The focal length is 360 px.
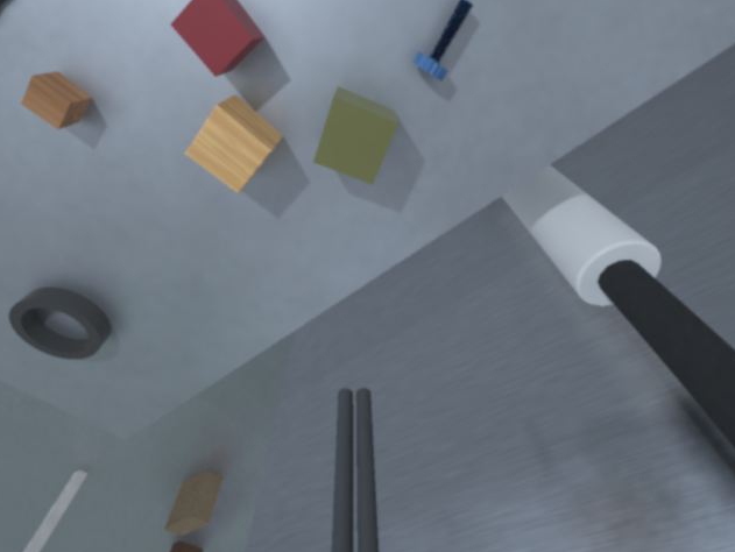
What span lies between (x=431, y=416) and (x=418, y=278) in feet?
1.273

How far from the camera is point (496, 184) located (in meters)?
0.371

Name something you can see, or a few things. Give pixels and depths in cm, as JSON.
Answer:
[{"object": "block", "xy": [218, 32], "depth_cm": 26.2}, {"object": "bolt", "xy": [444, 41], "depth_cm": 28.4}, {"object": "cube", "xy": [233, 142], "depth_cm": 29.6}]

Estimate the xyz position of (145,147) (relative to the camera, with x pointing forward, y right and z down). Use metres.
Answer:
(0.348, -0.213, -0.123)

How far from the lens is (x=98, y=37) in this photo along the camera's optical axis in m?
0.298

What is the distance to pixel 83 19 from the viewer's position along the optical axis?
0.955 ft

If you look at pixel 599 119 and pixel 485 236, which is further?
pixel 485 236

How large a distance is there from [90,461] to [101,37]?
2.511 metres

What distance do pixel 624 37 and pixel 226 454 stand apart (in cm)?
228.8

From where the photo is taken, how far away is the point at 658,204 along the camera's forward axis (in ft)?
2.028

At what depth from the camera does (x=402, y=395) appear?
70.8 cm

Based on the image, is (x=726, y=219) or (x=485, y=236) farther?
(x=485, y=236)

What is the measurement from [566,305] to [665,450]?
247mm

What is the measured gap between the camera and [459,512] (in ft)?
1.630

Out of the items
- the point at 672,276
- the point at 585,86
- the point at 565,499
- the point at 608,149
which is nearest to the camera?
the point at 585,86

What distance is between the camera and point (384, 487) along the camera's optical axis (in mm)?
598

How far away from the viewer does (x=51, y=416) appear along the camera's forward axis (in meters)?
1.790

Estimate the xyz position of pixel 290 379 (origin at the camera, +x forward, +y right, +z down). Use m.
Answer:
(1.022, -0.216, 0.290)
